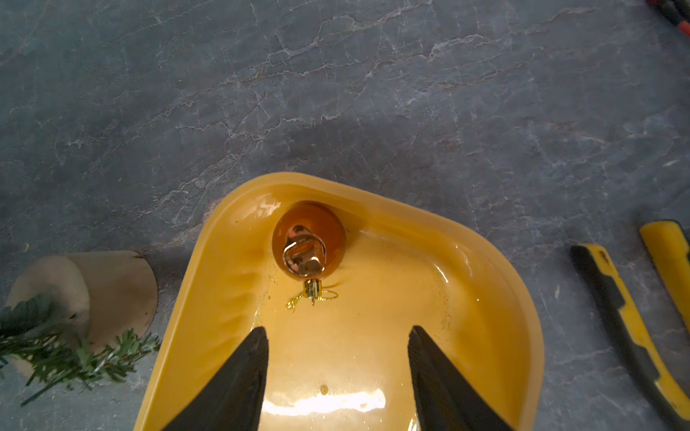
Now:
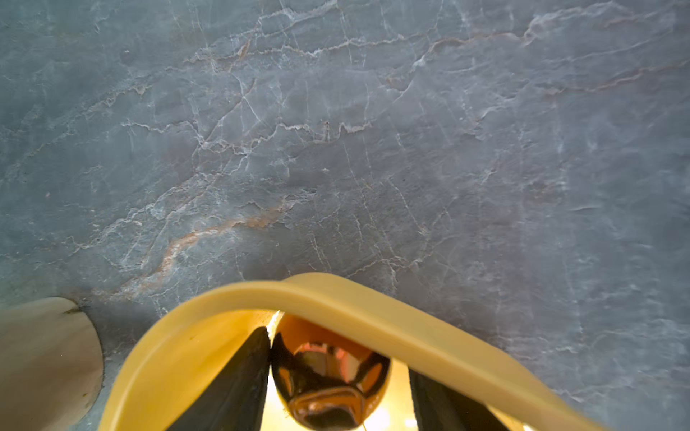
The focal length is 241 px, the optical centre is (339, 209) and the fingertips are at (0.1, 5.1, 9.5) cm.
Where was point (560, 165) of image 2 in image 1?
[456, 129]
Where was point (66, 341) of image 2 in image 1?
[135, 273]
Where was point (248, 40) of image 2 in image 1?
[261, 68]
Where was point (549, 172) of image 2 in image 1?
[450, 134]
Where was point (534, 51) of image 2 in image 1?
[436, 64]
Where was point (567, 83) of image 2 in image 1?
[456, 81]
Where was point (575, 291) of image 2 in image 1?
[472, 205]
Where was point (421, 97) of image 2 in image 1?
[371, 95]
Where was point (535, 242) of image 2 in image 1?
[446, 177]
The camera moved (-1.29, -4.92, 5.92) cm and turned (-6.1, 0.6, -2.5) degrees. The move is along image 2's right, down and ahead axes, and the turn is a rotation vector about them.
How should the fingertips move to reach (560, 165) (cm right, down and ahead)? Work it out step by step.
Match in image 1: (456, 129)
Lens distortion: small
With the camera's turn undone = (456, 129) rotated by (6.1, -0.6, 2.5) degrees = (462, 105)
Parallax in x = 462 − 560 = -98 px
Pixels from centre = 462 − 339 = 123 px
Depth = (focal length × move right − pixels from centre × move ahead) / parallax = (241 × (-1.29) − 123 × 5.92) / (-98) = (-310.89 − 728.16) / (-98) = -1039.05 / (-98) = 10.6 cm
Right of the camera = (x − centre x) × depth / focal length = (560 − 339) × 10.6 / 241 = 9.7 cm
Down from the camera = (y − centre y) × depth / focal length = (165 − 209) × 10.6 / 241 = -1.9 cm
From the fingertips = (right, down, depth) − fingertips = (9.7, -1.9, 10.6) − (0.1, 5.1, 9.5) = (9.6, -7.0, 1.1) cm
Between the fingers? no
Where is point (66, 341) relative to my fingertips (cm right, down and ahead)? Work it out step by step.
Match in image 1: (135, 273)
Lens distortion: small
With the camera's turn undone = (135, 273) rotated by (6.1, -0.6, 2.5) degrees = (133, 238)
Parallax in y = 238 − 341 = -103 px
Pixels from centre = 238 − 209 = 29 px
Depth = (focal length × move down − pixels from centre × move ahead) / parallax = (241 × (-4.92) − 29 × 5.92) / (-103) = (-1185.72 − 171.68) / (-103) = -1357.4 / (-103) = 13.2 cm
Right of the camera ≈ -15.0 cm
Down from the camera ≈ 6.8 cm
From the fingertips = (right, down, depth) − fingertips = (-15.0, 6.8, 13.2) − (0.1, 5.1, 9.5) = (-15.1, 1.7, 3.7) cm
Between the fingers? no
